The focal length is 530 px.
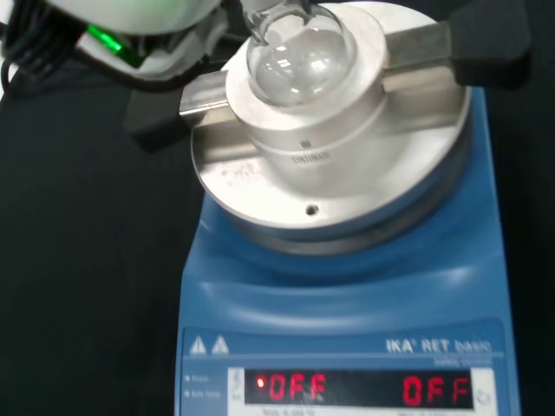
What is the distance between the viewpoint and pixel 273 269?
27.8 cm

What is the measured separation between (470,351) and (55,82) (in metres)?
0.446

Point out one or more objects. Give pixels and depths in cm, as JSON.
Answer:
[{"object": "flask", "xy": [300, 57], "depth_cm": 21.5}]

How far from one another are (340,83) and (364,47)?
0.021m

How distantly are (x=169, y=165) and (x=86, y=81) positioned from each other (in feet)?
0.506

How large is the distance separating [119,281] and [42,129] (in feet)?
0.637

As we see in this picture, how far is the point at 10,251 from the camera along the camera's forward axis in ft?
1.364

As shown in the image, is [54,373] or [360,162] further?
[54,373]

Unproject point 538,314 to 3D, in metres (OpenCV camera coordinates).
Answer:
(0.132, 0.054, 0.273)

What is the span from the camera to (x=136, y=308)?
353 mm

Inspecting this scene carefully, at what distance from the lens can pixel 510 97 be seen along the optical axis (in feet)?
1.115

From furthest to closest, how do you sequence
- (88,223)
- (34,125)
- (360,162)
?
(34,125), (88,223), (360,162)

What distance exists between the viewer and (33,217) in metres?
0.427

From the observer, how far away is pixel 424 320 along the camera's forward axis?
0.795 feet

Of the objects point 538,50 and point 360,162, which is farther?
point 538,50

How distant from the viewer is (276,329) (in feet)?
0.863

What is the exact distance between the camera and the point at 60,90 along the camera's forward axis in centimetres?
50.1

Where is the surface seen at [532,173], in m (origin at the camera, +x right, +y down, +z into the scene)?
(0.146, -0.020, 0.311)
